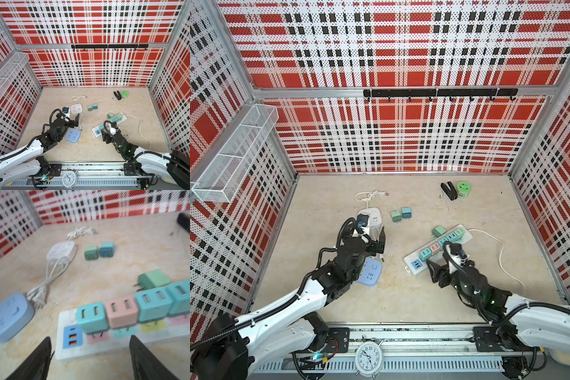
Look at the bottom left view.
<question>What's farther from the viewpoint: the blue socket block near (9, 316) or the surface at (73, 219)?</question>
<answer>the surface at (73, 219)</answer>
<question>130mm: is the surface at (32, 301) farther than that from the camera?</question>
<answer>yes</answer>
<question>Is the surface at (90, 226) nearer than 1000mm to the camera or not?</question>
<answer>yes</answer>
